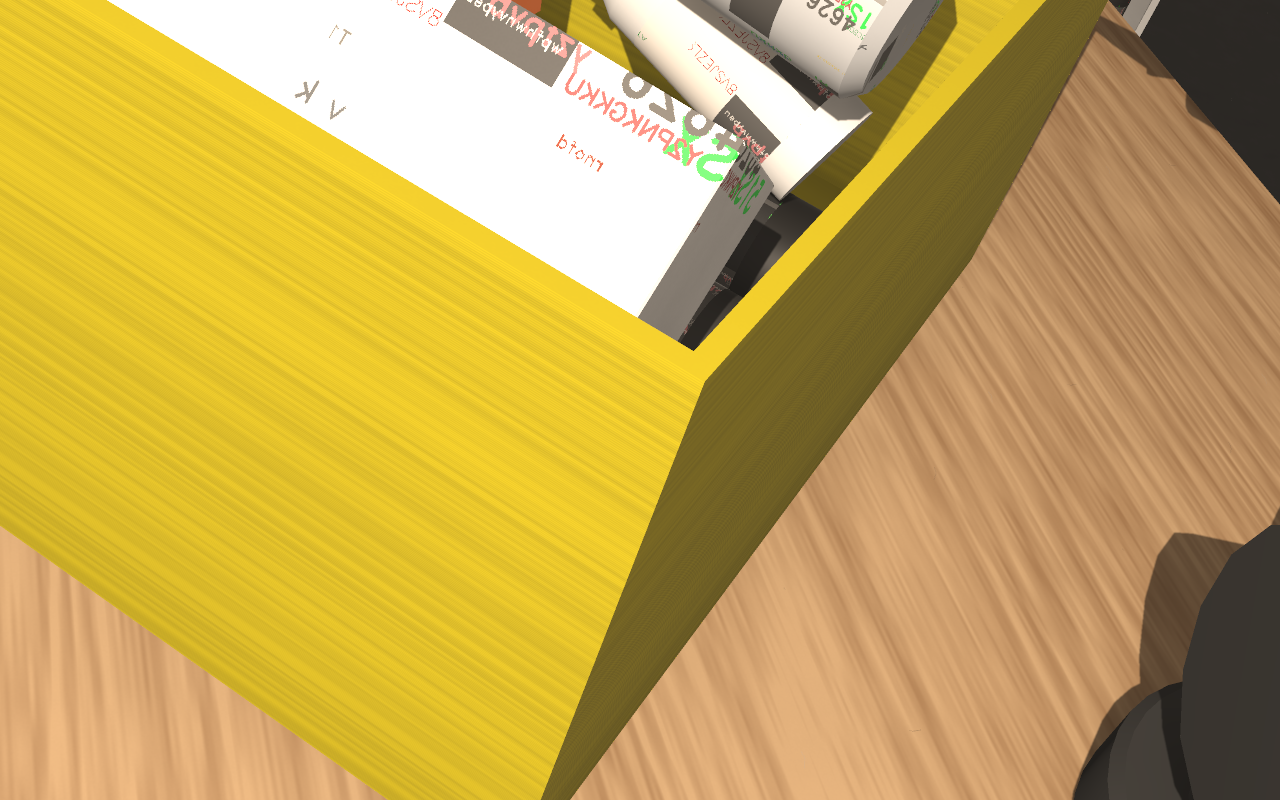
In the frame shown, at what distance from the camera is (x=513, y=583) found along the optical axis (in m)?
0.372

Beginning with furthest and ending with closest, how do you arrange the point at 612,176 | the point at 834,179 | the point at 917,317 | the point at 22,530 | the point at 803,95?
the point at 834,179 > the point at 917,317 > the point at 803,95 > the point at 22,530 > the point at 612,176

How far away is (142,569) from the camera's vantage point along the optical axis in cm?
46.5

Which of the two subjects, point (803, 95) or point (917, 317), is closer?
point (803, 95)

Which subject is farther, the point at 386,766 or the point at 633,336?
the point at 386,766

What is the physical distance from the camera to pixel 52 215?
387mm

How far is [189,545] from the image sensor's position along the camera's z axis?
44.2cm

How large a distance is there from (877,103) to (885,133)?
0.049 ft

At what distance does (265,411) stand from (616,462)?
0.351ft

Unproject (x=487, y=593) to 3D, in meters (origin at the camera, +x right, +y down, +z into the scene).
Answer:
(-0.038, 0.048, 0.380)

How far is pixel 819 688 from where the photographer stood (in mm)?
534

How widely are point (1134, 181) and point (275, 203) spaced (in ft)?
1.943

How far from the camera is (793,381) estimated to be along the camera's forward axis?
41.5cm

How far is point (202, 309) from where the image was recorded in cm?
37.6

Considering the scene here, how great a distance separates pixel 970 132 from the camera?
46.3cm

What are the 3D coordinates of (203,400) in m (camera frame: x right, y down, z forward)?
(-0.114, 0.000, 0.398)

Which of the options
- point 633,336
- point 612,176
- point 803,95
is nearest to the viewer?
point 633,336

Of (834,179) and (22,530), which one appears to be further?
(834,179)

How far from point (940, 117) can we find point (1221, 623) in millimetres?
191

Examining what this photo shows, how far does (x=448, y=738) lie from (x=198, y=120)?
18.6 centimetres

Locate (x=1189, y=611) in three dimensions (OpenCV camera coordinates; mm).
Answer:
(218, 84, 604)

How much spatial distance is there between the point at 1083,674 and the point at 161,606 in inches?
13.01

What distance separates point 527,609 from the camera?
375mm
